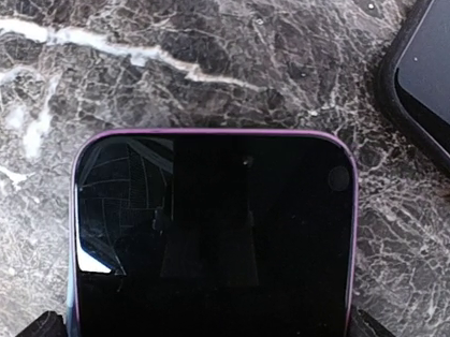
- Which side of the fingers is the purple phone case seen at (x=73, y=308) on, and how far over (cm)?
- Roughly 3.7 cm to the left for the purple phone case seen at (x=73, y=308).
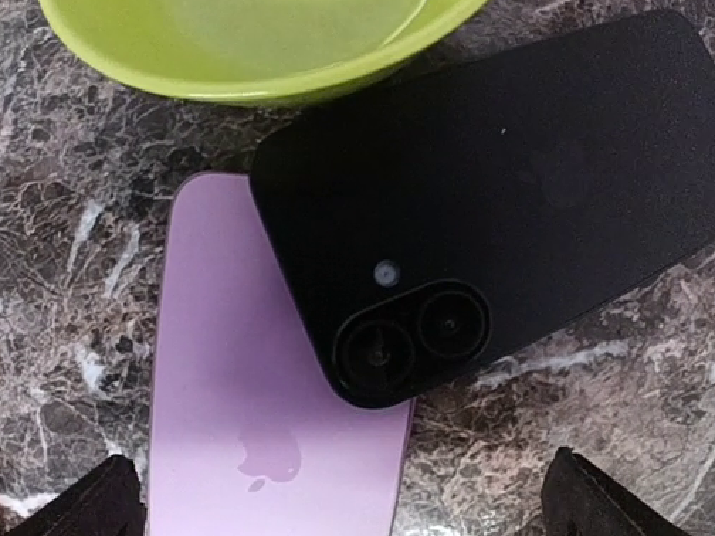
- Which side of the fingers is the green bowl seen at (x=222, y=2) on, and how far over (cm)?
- Roughly 3.5 cm to the left for the green bowl seen at (x=222, y=2).
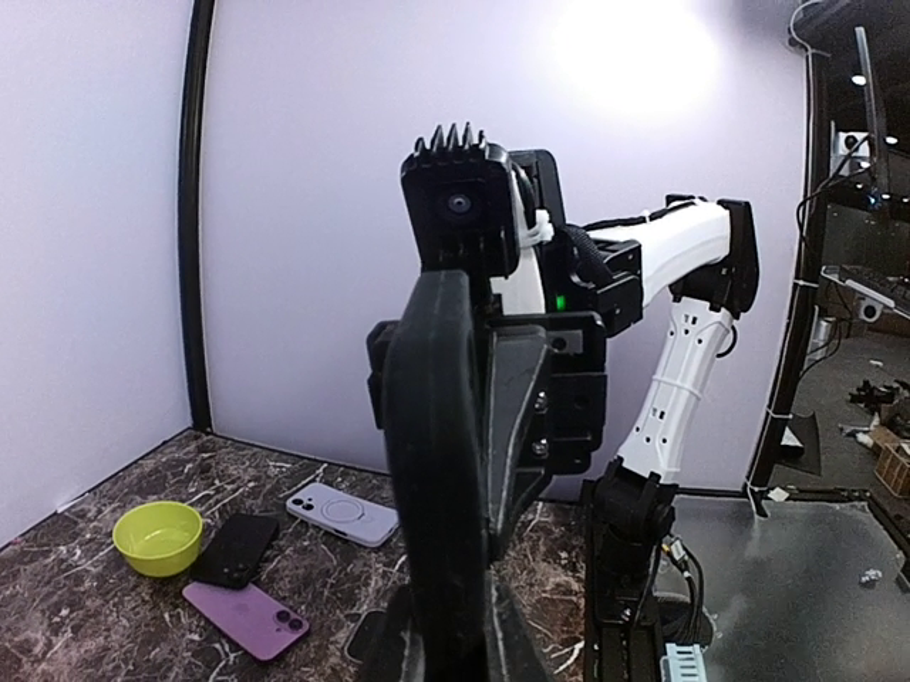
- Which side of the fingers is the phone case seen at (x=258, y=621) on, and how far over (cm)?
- Roughly 19.3 cm to the left for the phone case seen at (x=258, y=621).
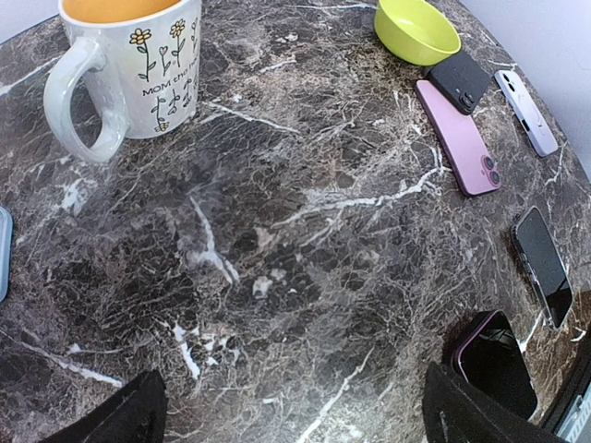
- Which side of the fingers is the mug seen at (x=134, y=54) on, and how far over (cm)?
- Roughly 8.6 cm to the left for the mug seen at (x=134, y=54).
